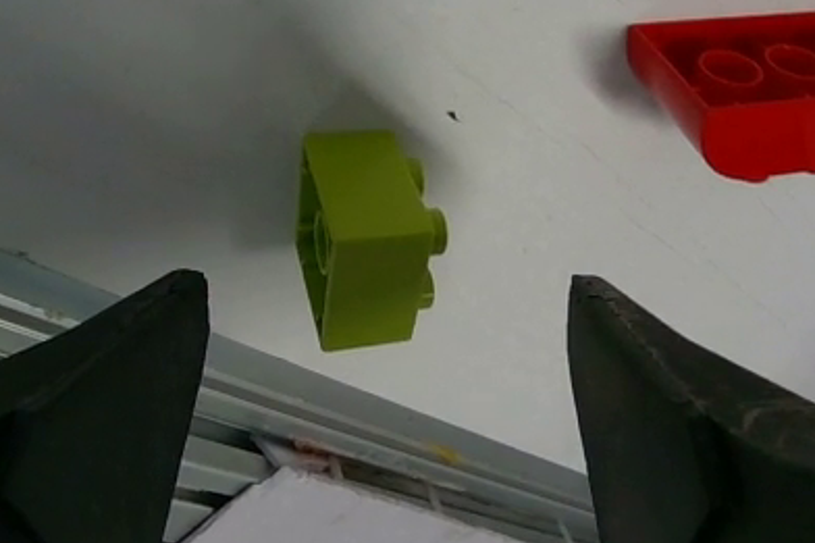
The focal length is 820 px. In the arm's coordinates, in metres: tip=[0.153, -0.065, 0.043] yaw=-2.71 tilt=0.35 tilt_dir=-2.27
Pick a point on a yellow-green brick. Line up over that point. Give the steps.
Yellow-green brick: at (371, 238)
Spot straight below the gripper: (375, 270)
Offset right in the picture: about -0.001 m
Offset up in the picture: about 0.008 m
Picture right, in the arm's axes = (cos(yaw), sin(yaw)) = (cos(-2.71), sin(-2.71)) = (-0.908, -0.418)
Picture up, in the arm's axes = (-sin(yaw), cos(yaw)) = (0.418, -0.908)
Move = offset right * picture right + offset up * picture up = -0.001 * (-0.908, -0.418) + 0.008 * (0.418, -0.908) = (0.004, -0.007) m
Goal = tip + move = (0.153, -0.065) + (0.004, -0.007) = (0.157, -0.072) m
Length of the move = sqrt(0.004^2 + (-0.007)^2) = 0.008 m
Lined up before the move (within 0.02 m)? 0.008 < 0.02, so yes
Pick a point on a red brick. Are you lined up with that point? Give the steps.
Red brick: at (797, 88)
Spot straight below the gripper: (375, 270)
Offset right in the picture: about 0.089 m
Offset up in the picture: about 0.019 m
Picture right, in the arm's axes = (cos(yaw), sin(yaw)) = (cos(-2.71), sin(-2.71)) = (-0.908, -0.418)
Picture up, in the arm's axes = (-sin(yaw), cos(yaw)) = (0.418, -0.908)
Move = offset right * picture right + offset up * picture up = 0.089 * (-0.908, -0.418) + 0.019 * (0.418, -0.908) = (-0.073, -0.054) m
Goal = tip + move = (0.153, -0.065) + (-0.073, -0.054) = (0.080, -0.119) m
Length of the move = sqrt((-0.073)^2 + (-0.054)^2) = 0.091 m
Lined up (within 0.02 m)? 0.091 >= 0.02, so no
